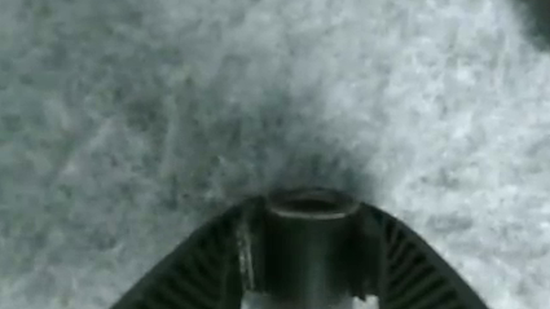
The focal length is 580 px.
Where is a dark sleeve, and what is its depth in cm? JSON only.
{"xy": [304, 304], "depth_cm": 10.8}
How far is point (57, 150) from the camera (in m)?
0.116
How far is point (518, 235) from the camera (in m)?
0.120
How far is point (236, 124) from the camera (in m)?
0.116
